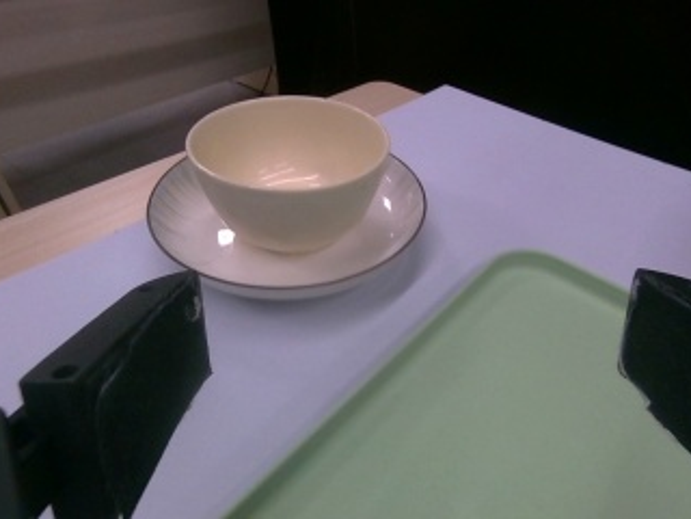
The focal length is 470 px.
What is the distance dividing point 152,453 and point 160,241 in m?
0.223

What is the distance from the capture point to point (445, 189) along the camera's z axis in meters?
0.372

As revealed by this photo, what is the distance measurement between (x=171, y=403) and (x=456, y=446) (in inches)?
6.46

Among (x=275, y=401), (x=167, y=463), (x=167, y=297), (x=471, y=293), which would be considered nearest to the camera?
(x=167, y=297)

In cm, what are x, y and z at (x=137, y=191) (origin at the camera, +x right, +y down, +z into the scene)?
(-17.4, -5.7, 39.8)

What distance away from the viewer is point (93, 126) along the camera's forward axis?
143.8 centimetres

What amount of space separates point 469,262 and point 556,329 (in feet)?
0.230

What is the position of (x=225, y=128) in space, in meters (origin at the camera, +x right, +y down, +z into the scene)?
(-0.077, -0.084, 0.303)

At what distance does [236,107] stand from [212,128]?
0.95 inches

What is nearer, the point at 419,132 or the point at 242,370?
the point at 242,370

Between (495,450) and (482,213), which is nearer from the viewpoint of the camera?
(495,450)

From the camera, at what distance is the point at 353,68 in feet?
3.774

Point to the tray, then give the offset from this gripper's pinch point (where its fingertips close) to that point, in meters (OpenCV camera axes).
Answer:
[523, 398], offset (0.073, 0.062, 0.115)

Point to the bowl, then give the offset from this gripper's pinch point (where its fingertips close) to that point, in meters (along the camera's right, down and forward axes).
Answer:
(283, 167), offset (-0.059, -0.073, 0.228)

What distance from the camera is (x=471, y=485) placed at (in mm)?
196

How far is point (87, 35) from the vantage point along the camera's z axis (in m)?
1.220

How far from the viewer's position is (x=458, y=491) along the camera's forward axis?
194 mm

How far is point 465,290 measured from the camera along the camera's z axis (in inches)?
10.59

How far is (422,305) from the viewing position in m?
0.277
